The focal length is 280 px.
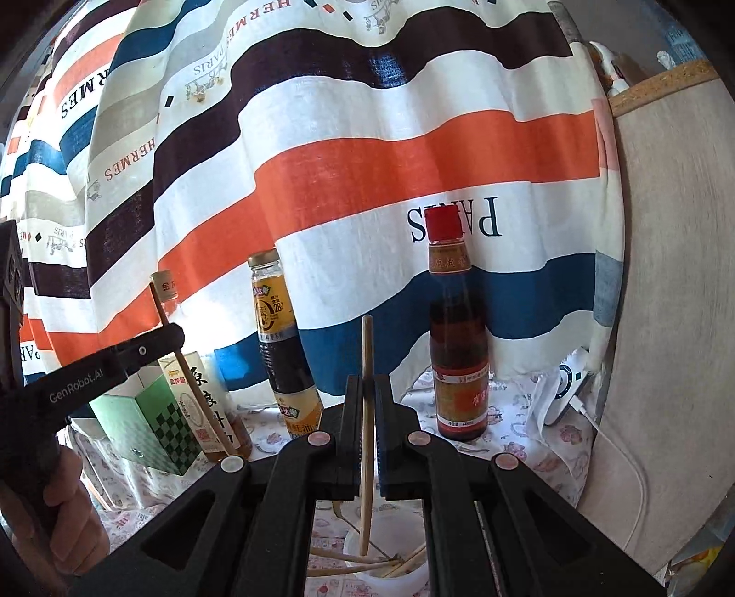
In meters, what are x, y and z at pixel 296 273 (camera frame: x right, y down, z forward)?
(-0.055, -0.028, 0.215)

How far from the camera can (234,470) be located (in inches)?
2.27

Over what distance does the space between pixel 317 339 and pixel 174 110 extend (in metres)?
0.323

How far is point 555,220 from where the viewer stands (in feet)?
0.715

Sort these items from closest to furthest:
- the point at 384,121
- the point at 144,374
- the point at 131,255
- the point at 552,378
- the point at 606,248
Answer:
the point at 606,248, the point at 384,121, the point at 552,378, the point at 131,255, the point at 144,374

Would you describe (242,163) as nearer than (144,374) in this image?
Yes

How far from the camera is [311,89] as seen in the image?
0.563 feet

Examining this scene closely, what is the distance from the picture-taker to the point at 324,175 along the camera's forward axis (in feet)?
0.635

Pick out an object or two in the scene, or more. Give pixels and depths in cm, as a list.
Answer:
- cup (395,542): 23.0 cm

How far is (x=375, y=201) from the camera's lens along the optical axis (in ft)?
0.743

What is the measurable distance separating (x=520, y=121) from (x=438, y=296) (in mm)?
195

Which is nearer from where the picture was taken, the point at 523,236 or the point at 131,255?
the point at 523,236

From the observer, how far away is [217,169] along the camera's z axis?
9.73 inches

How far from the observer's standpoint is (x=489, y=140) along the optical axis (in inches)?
7.25

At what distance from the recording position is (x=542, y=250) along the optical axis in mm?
215

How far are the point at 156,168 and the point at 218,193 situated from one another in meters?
0.109

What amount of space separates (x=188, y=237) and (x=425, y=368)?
1.007 ft

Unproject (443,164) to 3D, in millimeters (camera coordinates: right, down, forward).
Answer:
(73, -140, 239)
